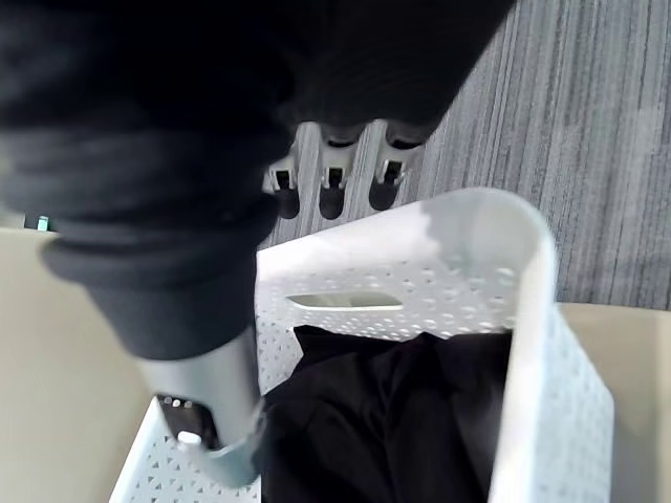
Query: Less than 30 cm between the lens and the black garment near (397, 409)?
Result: yep
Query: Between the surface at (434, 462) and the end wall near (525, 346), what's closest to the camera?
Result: the end wall near (525, 346)
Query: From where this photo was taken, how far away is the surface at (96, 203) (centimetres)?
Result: 4.9 cm
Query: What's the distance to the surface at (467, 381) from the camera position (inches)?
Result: 7.3 in
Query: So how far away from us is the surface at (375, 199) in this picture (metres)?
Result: 0.179 m
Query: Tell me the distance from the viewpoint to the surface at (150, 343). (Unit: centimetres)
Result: 7.2 cm
